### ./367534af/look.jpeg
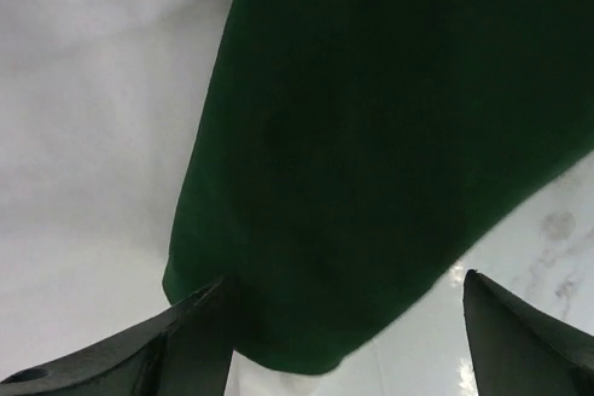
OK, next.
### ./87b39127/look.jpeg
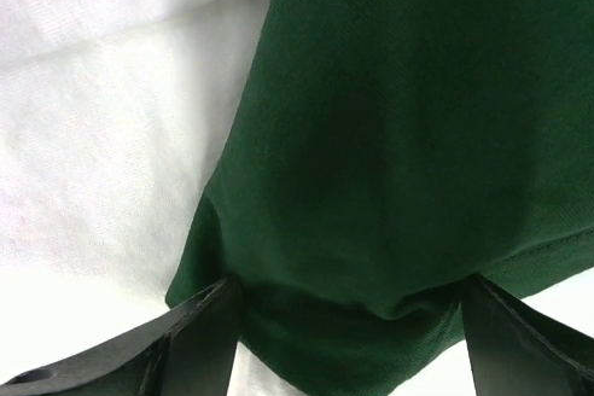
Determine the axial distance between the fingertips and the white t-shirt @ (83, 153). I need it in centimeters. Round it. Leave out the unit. 2
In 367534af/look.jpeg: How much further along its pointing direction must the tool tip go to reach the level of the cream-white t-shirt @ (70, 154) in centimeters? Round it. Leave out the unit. 4
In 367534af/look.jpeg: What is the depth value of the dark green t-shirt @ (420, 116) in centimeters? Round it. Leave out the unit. 16
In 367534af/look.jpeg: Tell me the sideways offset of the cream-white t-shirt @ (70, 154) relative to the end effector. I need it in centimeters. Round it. left: 10
